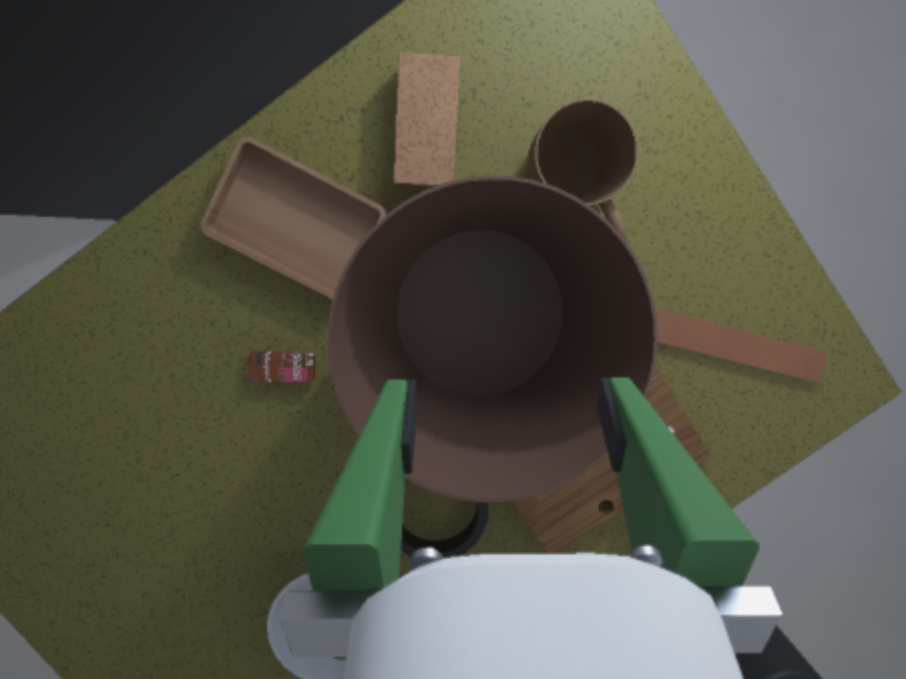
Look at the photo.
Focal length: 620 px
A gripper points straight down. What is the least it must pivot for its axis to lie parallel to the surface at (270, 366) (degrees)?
~90 degrees

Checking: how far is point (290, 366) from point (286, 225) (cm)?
~12 cm

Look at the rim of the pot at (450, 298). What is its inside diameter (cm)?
~20 cm

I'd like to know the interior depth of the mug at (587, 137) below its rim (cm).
~8 cm

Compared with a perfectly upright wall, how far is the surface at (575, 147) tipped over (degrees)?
~90 degrees

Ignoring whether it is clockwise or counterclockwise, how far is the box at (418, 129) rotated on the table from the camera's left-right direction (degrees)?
~87 degrees

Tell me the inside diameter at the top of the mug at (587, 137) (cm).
~7 cm

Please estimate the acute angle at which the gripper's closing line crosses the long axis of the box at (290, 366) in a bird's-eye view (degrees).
~4 degrees

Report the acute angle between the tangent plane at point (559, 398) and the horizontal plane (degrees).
~80 degrees

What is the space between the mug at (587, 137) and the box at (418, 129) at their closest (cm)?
~6 cm

